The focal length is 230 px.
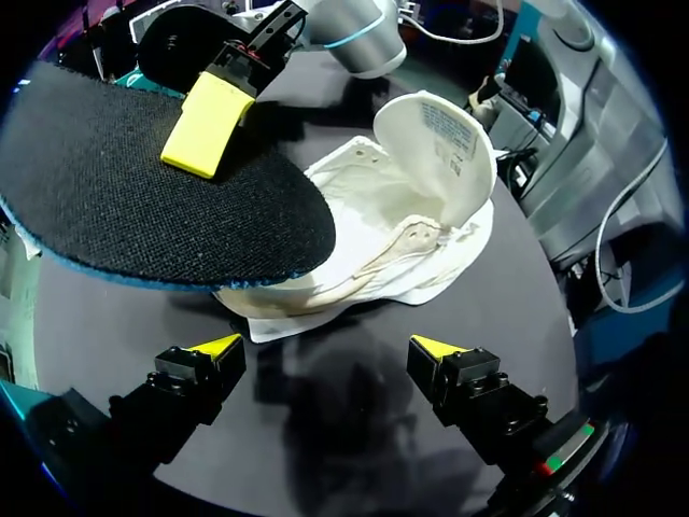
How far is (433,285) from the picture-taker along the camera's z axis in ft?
0.661

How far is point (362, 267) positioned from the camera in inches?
4.78

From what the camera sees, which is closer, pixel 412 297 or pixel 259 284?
pixel 259 284

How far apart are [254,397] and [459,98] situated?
336.1cm

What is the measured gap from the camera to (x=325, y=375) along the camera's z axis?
0.174 meters

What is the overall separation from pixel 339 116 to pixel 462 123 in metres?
0.321

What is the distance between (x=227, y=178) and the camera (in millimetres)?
74

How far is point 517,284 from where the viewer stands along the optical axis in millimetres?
228

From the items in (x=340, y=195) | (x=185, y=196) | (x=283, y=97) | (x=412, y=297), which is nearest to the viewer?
(x=185, y=196)

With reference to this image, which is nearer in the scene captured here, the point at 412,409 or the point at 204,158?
the point at 204,158

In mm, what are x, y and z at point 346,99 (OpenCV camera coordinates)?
(18, -312, 371)

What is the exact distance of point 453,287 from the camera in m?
0.219

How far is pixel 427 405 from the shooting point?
166 mm

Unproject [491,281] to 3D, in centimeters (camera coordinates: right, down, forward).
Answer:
(18.4, 2.8, 22.7)

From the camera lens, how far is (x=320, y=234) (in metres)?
0.099

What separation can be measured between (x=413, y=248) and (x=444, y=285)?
0.108 metres

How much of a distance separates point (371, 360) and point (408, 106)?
188 mm

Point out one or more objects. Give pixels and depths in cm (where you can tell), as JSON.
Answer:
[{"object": "insole", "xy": [141, 206]}, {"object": "shoe", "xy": [398, 226], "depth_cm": 11.3}]
